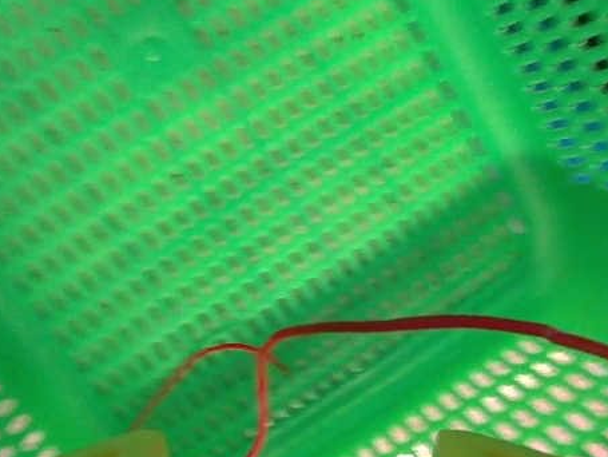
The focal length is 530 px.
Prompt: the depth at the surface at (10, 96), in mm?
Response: 172 millimeters

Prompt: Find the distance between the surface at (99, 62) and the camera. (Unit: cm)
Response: 17.6 centimeters

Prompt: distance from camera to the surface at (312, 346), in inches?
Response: 7.8 inches

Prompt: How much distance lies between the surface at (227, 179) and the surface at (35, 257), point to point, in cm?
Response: 7.2 centimeters

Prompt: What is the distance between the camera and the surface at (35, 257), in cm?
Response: 17.8 centimeters

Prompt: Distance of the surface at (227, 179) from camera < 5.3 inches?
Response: no

